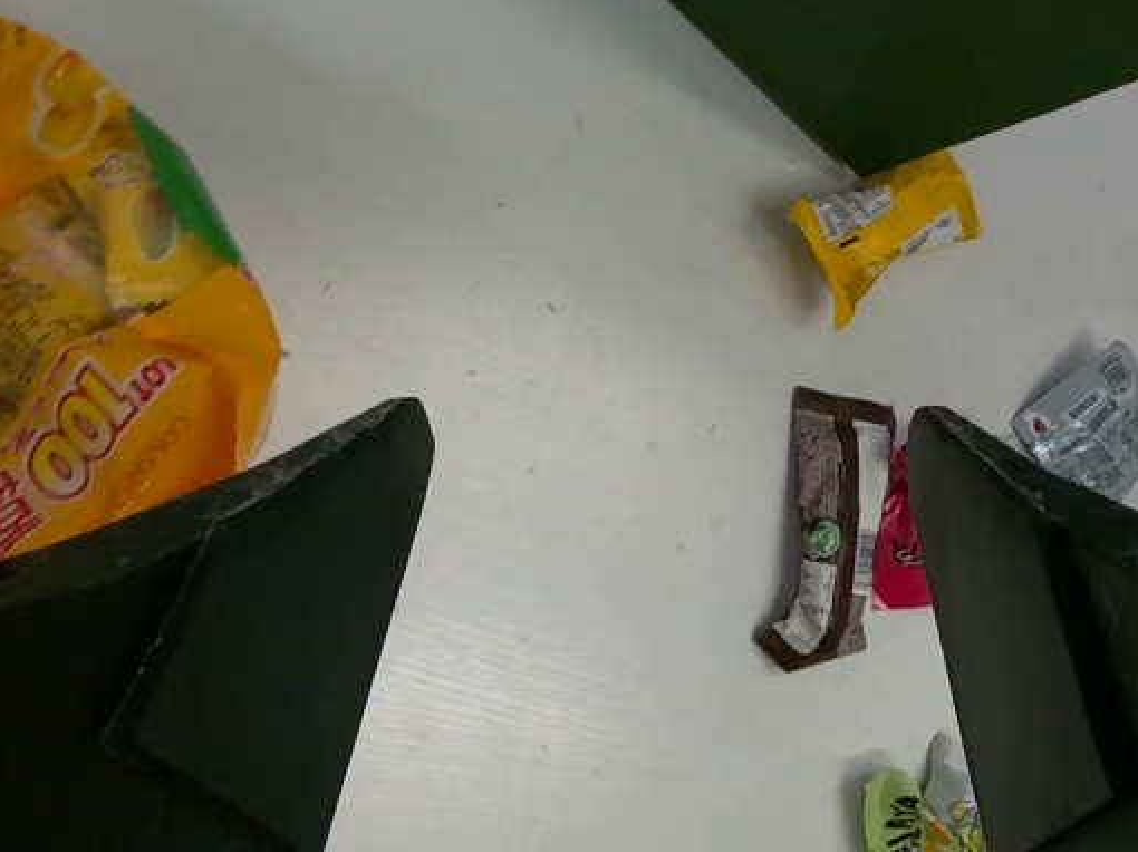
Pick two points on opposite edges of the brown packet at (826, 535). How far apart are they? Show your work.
Real span ≈ 13.0 cm
Edges: (807, 666), (847, 397)
Span in the image = √((847 - 807)² + (666 - 397)²) = 272 px
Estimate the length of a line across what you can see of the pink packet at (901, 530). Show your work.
Real span ≈ 8.5 cm
Edges: (901, 447), (901, 607)
Span in the image = 607 - 447 = 160 px
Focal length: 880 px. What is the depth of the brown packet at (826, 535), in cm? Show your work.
Depth = focal length × real span / span in the image = 880 × 13.0 / 272 = 42.1 cm
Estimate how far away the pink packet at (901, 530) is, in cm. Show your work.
Depth = focal length × real span / span in the image = 880 × 8.5 / 160 = 46.8 cm
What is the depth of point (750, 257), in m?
0.421
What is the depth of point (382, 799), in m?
0.328
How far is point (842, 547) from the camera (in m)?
0.411
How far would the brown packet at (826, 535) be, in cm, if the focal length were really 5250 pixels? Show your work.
Depth = focal length × real span / span in the image = 5250 × 13.0 / 272 = 250.9 cm
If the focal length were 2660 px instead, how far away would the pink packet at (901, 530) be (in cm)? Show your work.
Depth = focal length × real span / span in the image = 2660 × 8.5 / 160 = 141.3 cm
